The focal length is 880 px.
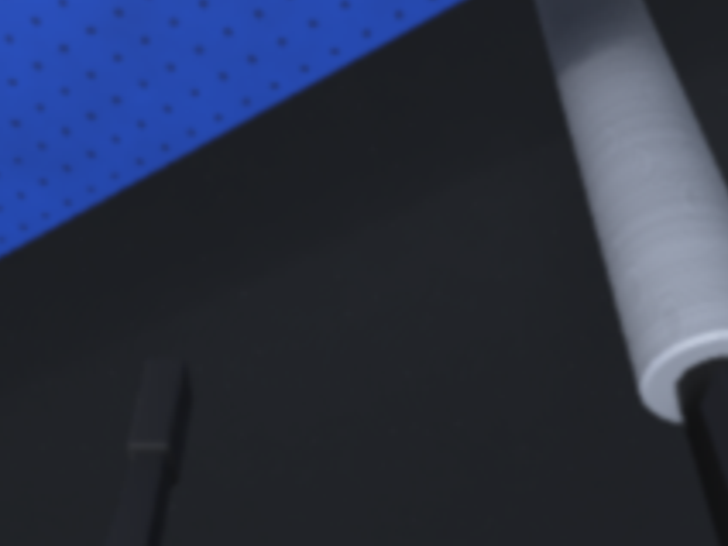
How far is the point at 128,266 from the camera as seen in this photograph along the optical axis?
173.6 cm

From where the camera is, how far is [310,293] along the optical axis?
1788 mm

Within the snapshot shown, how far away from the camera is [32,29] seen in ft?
1.211

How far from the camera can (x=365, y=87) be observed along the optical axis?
55.90 inches

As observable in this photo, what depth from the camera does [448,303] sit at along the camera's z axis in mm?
1806

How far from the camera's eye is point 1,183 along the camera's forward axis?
1.424 feet
